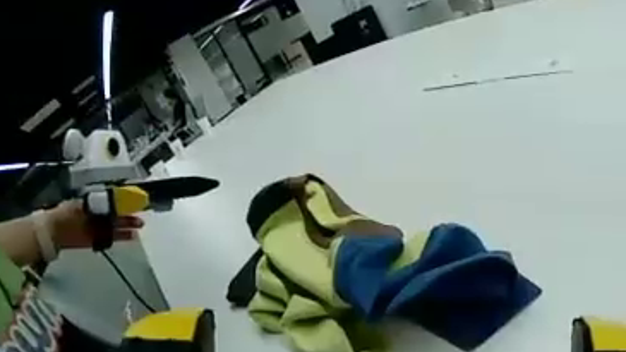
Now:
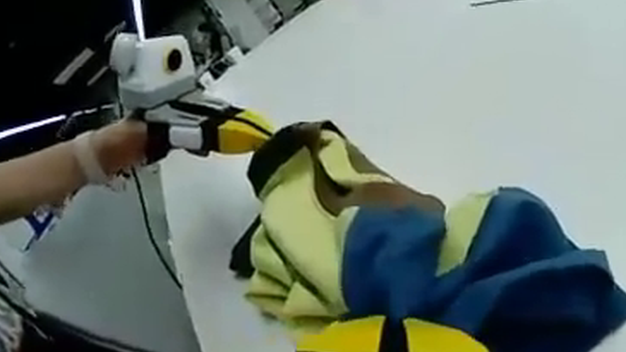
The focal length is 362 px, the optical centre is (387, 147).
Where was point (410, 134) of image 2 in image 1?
[374, 195]
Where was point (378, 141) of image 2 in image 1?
[348, 201]
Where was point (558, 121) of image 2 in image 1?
[486, 179]
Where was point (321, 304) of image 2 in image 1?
[319, 305]
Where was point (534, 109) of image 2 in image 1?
[469, 171]
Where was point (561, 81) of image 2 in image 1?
[491, 150]
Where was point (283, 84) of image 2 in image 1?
[257, 155]
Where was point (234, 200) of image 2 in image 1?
[221, 250]
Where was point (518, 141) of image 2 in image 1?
[456, 195]
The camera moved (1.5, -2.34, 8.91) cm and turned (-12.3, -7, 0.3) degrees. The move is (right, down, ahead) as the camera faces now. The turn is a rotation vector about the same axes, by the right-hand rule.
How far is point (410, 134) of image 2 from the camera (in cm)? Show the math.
Same point in image 1: (374, 195)
Lens distortion: small
Corrected for the turn = (374, 195) rotated by (12.3, 7, -0.3) degrees = (418, 117)
Disparity in y = 117 - 134 = -17 px
Pixels from centre = 117 - 147 = -30 px
Depth = (focal length * move down - pixels from centre * move ahead) / disparity = (362 * (-2.34) - (-30) * 8.91) / (-17) = (-847.08 - (-267.3)) / (-17) = -579.78 / (-17) = 34.1 cm
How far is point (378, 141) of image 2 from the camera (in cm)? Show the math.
Same point in image 1: (348, 201)
Lens distortion: small
Corrected for the turn = (348, 201) rotated by (12.3, 7, -0.3) degrees = (393, 123)
Disparity in y = 123 - 141 = -18 px
Pixels from centre = 123 - 147 = -24 px
Depth = (focal length * move down - pixels from centre * move ahead) / disparity = (362 * (-2.34) - (-24) * 8.91) / (-18) = (-847.08 - (-213.84)) / (-18) = -633.24 / (-18) = 35.2 cm
